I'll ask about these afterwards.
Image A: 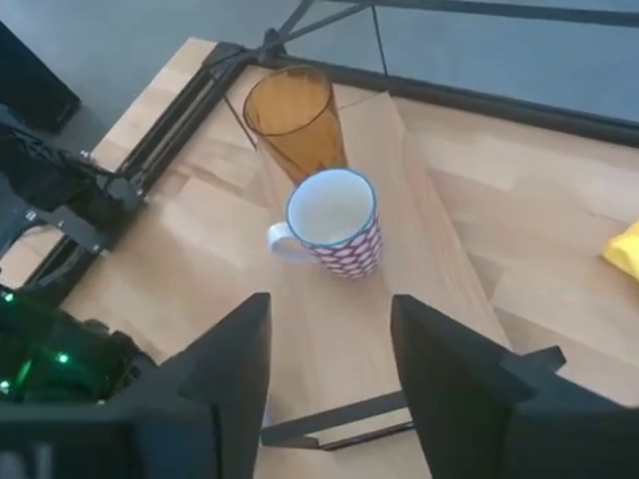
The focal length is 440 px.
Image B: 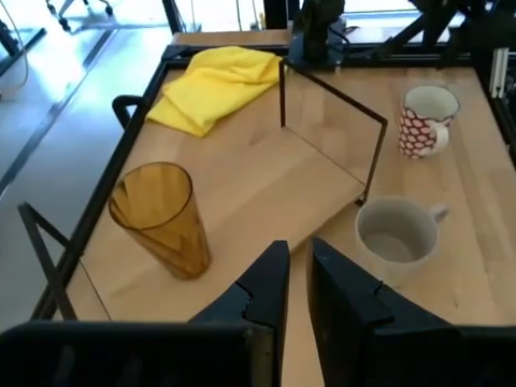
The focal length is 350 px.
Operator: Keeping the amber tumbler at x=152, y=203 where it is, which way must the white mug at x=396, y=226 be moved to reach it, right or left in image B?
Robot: Left.
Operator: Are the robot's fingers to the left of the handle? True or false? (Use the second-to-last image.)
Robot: False.
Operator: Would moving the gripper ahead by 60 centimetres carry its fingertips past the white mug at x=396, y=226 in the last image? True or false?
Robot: True.
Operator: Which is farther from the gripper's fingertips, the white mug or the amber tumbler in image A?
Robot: The amber tumbler.
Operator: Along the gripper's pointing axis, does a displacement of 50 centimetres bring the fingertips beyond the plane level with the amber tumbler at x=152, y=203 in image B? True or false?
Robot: True.
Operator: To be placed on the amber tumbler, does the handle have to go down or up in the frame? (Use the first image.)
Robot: Up.
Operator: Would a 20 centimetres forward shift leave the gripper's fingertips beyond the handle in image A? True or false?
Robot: False.
